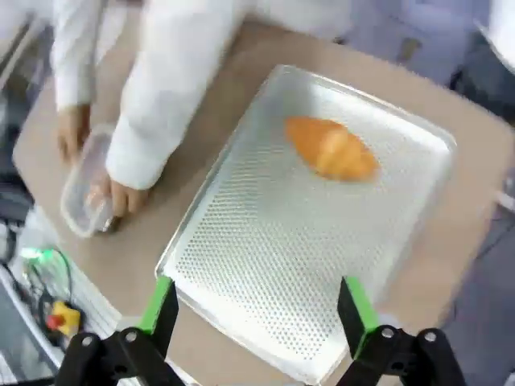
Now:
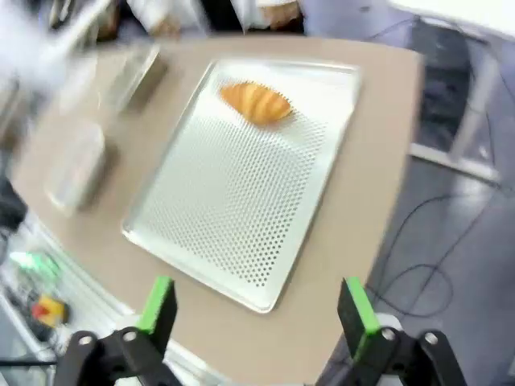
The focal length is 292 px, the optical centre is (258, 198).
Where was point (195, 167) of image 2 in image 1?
[245, 214]
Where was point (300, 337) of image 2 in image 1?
out of view
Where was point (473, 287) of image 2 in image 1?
[475, 313]
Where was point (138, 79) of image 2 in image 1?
hidden
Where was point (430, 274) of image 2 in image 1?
hidden
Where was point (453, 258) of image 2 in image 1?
[462, 282]
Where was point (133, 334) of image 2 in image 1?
on the gripper
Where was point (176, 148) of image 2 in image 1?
[222, 182]
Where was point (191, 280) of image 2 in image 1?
[235, 341]
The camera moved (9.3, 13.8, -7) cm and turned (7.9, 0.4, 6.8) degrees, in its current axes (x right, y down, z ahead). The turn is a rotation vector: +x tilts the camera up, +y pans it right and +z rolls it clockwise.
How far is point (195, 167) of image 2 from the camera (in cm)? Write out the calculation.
Same point in image 1: (245, 214)
Lens distortion: small
With the camera's turn undone = (245, 214) rotated by (-7.9, -0.4, -6.8) degrees = (247, 256)
Parallax in y = 256 − 167 = 89 px
Pixels from centre = 256 − 198 = 58 px
Depth = (focal length × move down − pixels from centre × move ahead) ÷ parallax = (292 × 13.8 − 58 × (-7)) ÷ 89 = (4029.6 − (-406)) ÷ 89 = 4435.6 ÷ 89 = 49.8 cm
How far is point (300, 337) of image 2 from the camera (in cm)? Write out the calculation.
Same point in image 1: out of view, so can't triangulate
Depth by eye ≈ 35.2 cm
